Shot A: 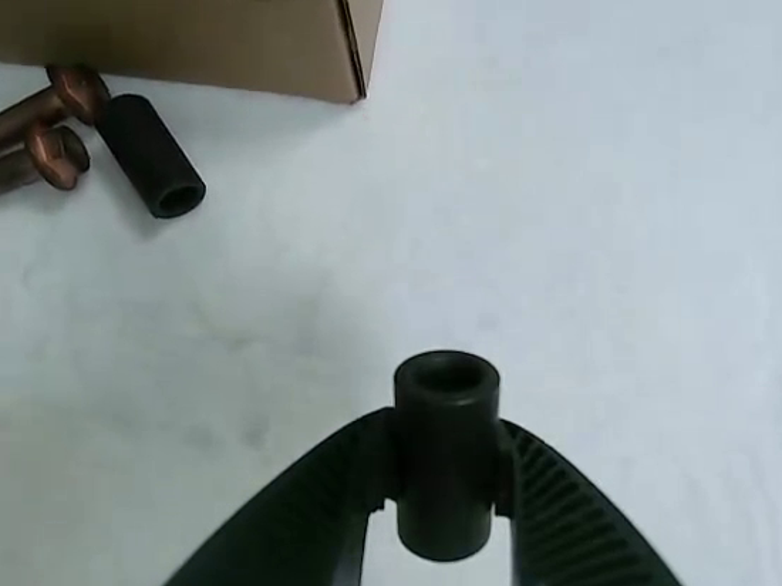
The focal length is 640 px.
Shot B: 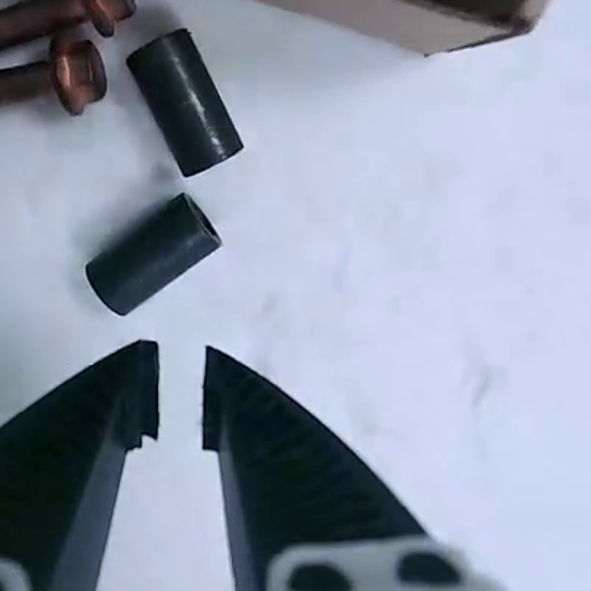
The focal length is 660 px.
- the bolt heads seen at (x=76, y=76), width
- 0.5 inches.
